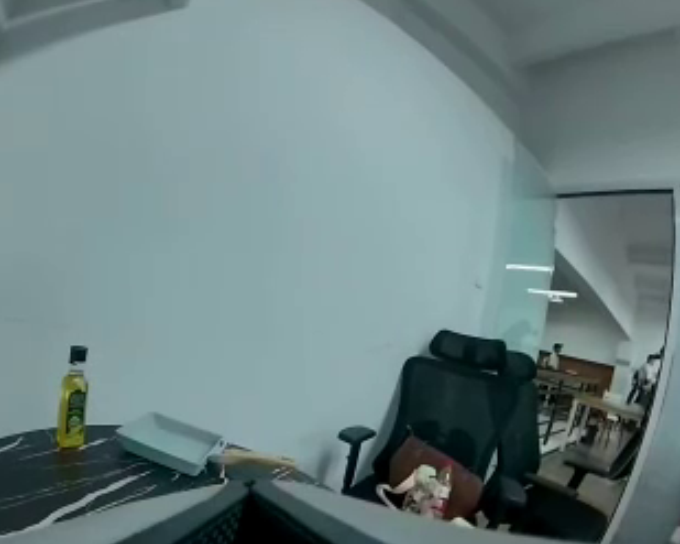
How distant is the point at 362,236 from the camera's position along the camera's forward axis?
1.395 m

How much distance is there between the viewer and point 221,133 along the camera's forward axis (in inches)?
40.21

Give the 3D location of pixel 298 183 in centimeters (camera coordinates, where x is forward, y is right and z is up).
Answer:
(120.4, -14.4, 32.2)

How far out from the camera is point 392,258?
151.5cm

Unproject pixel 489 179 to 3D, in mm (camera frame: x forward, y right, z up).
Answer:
(2093, 942, 581)

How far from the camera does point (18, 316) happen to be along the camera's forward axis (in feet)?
2.082

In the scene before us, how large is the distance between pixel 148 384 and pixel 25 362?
0.380 meters

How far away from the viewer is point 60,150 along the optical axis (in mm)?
715

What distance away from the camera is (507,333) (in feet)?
7.445

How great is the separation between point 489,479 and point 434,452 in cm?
48.6

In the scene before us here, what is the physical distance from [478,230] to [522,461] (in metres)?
1.289

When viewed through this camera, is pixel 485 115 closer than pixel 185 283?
No

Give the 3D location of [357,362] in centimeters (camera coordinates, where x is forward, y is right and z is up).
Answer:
(139.6, 8.3, -37.9)

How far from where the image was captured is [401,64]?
5.276 feet

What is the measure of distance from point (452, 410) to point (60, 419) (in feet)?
4.979

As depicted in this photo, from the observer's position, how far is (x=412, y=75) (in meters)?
1.657

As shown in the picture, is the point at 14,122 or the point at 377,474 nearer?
the point at 14,122

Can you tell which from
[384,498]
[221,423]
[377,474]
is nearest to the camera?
[221,423]

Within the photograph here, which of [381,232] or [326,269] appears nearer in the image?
[326,269]

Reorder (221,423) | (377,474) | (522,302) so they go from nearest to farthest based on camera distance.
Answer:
(221,423)
(377,474)
(522,302)

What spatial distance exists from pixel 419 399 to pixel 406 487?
478 mm

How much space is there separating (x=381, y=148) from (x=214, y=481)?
1.405 metres

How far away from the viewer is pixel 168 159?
35.99 inches
